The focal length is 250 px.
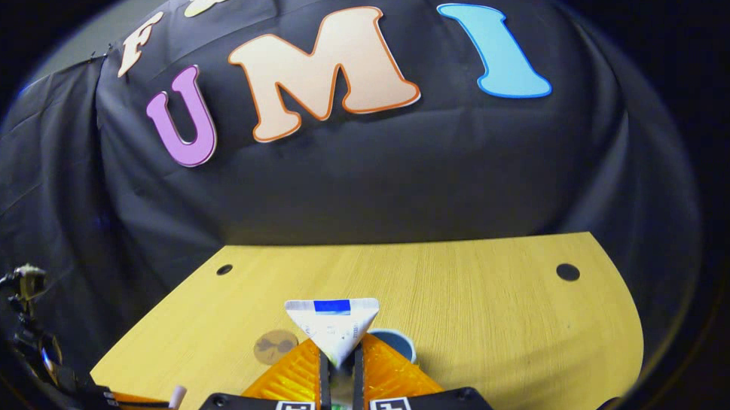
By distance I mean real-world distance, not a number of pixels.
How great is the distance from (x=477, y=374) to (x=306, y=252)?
1.629 ft

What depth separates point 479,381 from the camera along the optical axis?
19.3 centimetres

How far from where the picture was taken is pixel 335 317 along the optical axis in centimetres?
11.2

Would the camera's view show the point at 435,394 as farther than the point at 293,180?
No

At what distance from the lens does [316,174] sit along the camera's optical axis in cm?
53.2

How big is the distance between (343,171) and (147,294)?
40.38 inches

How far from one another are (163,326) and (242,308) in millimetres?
230

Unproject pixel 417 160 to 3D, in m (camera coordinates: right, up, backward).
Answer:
(0.108, 0.104, -0.479)

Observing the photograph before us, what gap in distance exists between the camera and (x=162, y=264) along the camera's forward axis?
70.5 cm

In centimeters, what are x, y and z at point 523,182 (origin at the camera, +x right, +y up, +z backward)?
(34.2, 6.5, -43.7)

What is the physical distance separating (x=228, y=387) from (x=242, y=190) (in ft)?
1.700

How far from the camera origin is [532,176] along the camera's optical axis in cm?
42.7

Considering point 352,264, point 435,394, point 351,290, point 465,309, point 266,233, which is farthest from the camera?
point 266,233

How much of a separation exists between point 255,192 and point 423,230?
42.4 cm

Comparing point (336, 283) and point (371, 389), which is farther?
point (336, 283)

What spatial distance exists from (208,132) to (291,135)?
230 millimetres

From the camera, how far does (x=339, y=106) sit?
1.518 feet

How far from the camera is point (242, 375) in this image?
235mm

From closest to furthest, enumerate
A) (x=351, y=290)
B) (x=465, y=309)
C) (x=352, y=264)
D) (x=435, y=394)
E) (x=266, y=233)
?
(x=435, y=394), (x=465, y=309), (x=351, y=290), (x=352, y=264), (x=266, y=233)

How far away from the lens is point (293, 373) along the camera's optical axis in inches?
3.01

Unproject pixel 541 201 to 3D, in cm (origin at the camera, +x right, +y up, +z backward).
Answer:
(40.0, 2.4, -44.1)

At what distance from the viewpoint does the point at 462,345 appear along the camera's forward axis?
258mm

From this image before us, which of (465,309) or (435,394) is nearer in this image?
(435,394)
